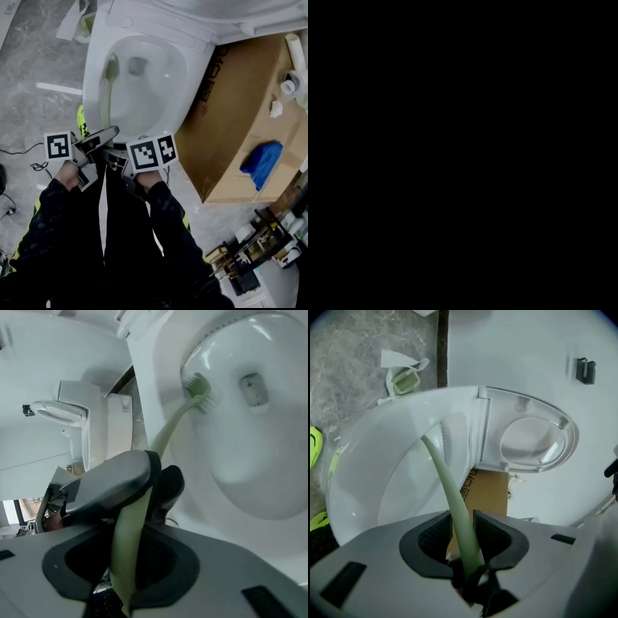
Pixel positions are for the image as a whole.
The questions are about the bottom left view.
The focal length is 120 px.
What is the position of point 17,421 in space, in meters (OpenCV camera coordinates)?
(-2.532, -0.851, 1.231)

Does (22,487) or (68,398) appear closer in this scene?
(68,398)

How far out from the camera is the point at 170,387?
21.1 centimetres

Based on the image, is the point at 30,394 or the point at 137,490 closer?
the point at 137,490

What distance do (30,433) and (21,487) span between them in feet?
4.71

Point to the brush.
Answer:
[170,428]

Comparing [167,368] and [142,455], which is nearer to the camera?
[142,455]

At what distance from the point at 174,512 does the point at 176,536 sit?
0.11 metres

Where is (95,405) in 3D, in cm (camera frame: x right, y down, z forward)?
(-43.9, -47.4, 79.3)

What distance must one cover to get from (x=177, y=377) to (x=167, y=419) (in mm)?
124

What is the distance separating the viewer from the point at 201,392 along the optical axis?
26.1 cm

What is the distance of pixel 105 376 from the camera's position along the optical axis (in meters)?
0.88

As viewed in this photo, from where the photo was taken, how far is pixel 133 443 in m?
1.11

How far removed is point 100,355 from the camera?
0.62 meters

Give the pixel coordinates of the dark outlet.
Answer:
(252, 387)

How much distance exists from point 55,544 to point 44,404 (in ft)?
3.31

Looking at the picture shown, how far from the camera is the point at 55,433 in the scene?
6.775ft

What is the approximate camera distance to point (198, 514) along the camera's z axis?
159 millimetres

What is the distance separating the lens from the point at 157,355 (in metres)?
0.19
